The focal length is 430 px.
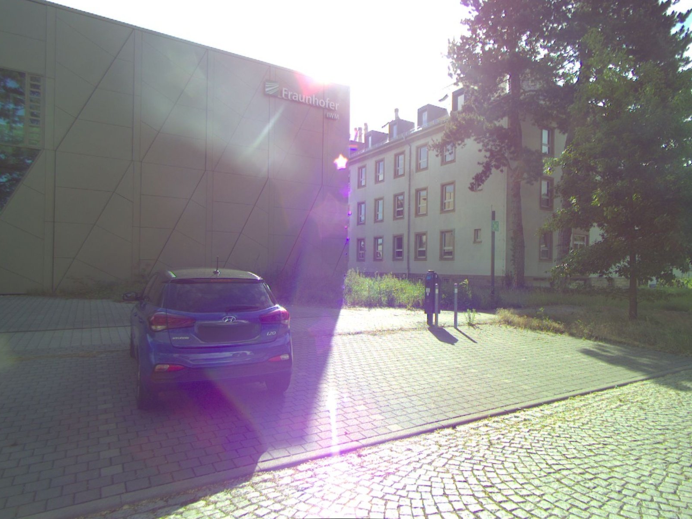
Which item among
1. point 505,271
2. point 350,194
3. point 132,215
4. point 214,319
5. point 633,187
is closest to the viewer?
point 214,319

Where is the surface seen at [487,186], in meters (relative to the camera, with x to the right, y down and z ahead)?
(9.49, -4.70, 28.55)

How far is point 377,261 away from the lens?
3927 centimetres

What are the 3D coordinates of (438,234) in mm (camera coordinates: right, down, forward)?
(7040, -1859, 32449)

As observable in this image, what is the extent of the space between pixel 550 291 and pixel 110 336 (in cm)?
1780

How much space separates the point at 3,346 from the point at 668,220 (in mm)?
14104

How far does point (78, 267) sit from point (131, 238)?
2028 millimetres

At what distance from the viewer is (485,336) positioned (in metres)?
9.48

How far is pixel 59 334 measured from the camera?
7.96 metres

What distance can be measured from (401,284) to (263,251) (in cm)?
633

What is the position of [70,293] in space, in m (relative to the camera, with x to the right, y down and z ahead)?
(-9.28, 1.08, 14.32)

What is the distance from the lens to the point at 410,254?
3525 centimetres

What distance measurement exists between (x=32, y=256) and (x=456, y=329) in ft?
47.0

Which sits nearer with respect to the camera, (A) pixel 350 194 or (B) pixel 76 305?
(B) pixel 76 305

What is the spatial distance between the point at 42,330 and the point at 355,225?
35210 mm

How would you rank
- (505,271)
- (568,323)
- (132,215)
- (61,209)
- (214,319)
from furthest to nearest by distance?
(505,271)
(132,215)
(61,209)
(568,323)
(214,319)

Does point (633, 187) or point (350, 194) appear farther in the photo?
point (350, 194)

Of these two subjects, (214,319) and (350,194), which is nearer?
(214,319)

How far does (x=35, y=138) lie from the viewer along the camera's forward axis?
583 inches

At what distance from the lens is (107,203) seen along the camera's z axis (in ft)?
52.2

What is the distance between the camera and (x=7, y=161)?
33445 millimetres

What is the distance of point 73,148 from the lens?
1537 cm

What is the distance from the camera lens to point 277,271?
54.4 feet
